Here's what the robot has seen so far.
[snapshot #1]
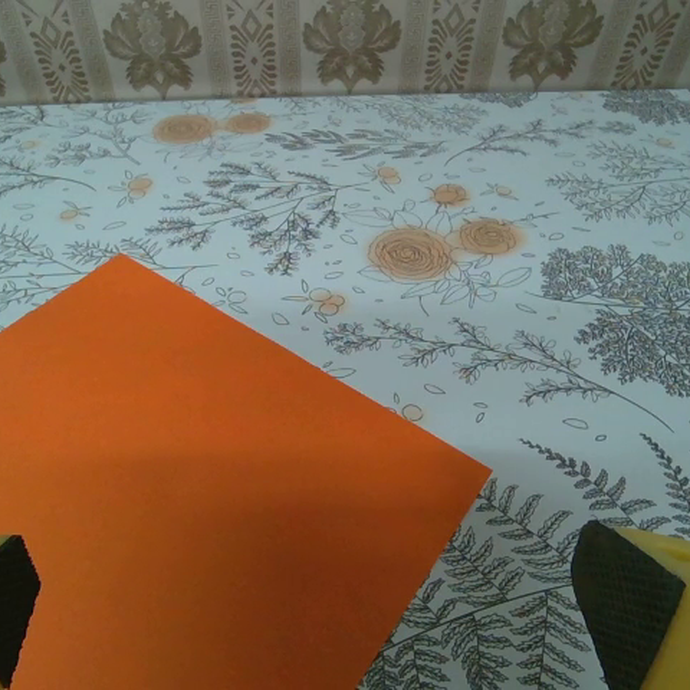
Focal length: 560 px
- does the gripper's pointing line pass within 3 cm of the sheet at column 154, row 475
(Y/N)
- N
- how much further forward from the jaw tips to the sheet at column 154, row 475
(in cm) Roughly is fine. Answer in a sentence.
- The axial distance from the jaws to the sheet at column 154, row 475 is 9 cm.
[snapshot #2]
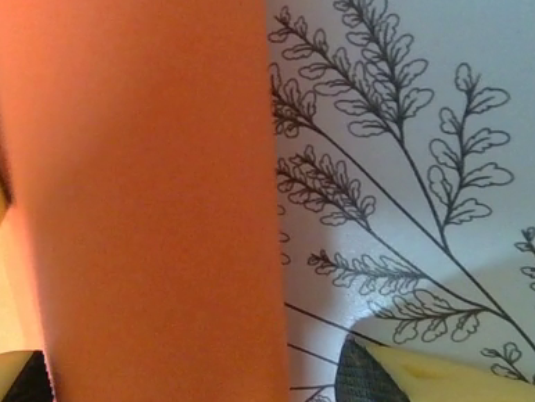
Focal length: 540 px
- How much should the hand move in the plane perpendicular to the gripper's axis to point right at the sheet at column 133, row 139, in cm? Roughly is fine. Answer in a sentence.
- The sideways and vertical offset from the gripper's axis to the sheet at column 133, row 139 is 1 cm to the left and 4 cm up.
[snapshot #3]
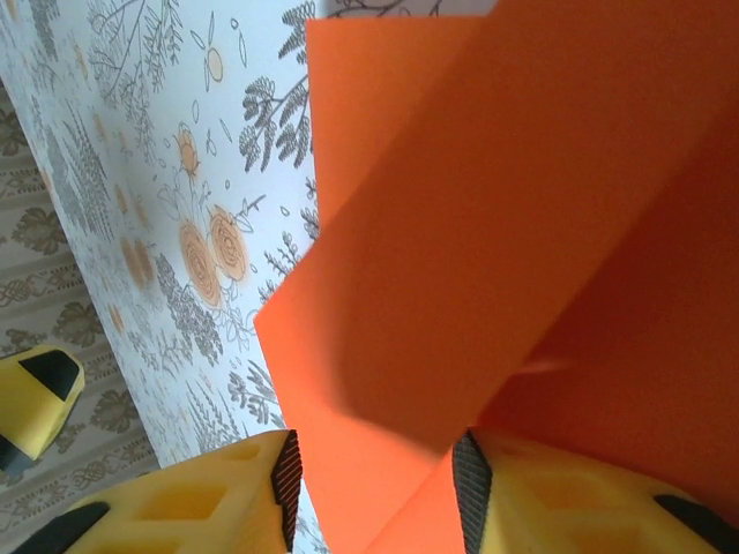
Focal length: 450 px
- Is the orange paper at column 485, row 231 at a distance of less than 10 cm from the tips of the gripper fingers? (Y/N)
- Y
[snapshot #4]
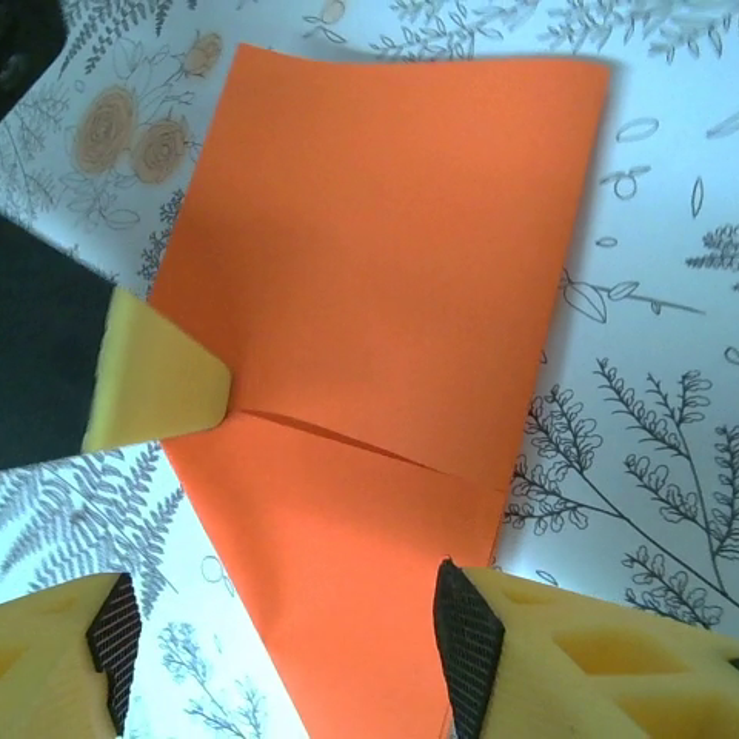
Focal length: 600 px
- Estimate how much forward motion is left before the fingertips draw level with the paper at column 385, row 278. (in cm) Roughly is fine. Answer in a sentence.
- For the fingertips to be even with the paper at column 385, row 278, the arm must advance 8 cm.
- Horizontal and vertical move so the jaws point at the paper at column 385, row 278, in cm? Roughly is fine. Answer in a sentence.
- Relative to where the gripper currently aims, the paper at column 385, row 278 lies 3 cm to the right and 3 cm up.
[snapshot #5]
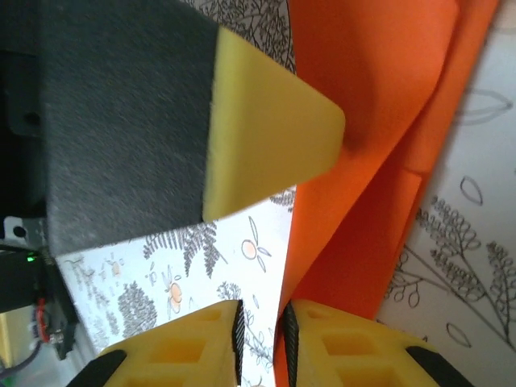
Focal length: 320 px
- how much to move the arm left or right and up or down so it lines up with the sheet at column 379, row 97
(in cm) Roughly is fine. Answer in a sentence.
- To line the gripper up with the sheet at column 379, row 97, it should move 3 cm to the right and 6 cm up.
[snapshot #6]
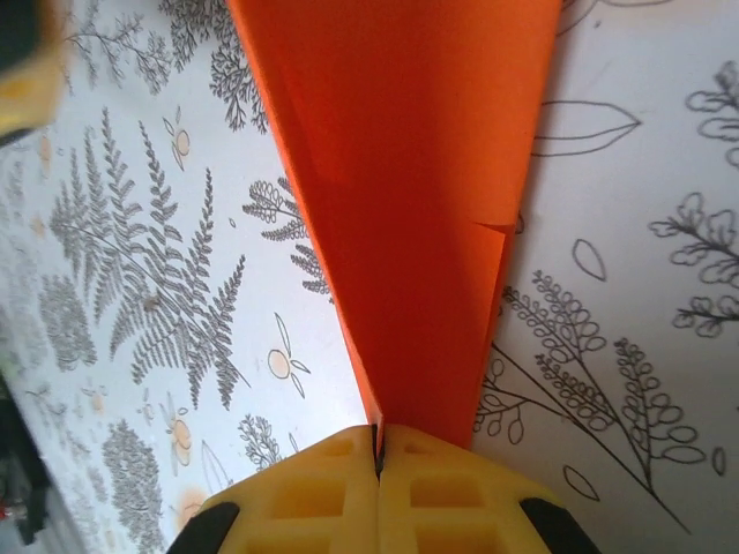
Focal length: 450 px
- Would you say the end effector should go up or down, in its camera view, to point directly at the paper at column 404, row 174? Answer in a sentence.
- For pointing at the paper at column 404, row 174, the required shift in the wrist image is up.
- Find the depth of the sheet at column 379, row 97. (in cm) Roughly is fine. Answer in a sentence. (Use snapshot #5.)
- From the lens, the sheet at column 379, row 97 is about 9 cm away.
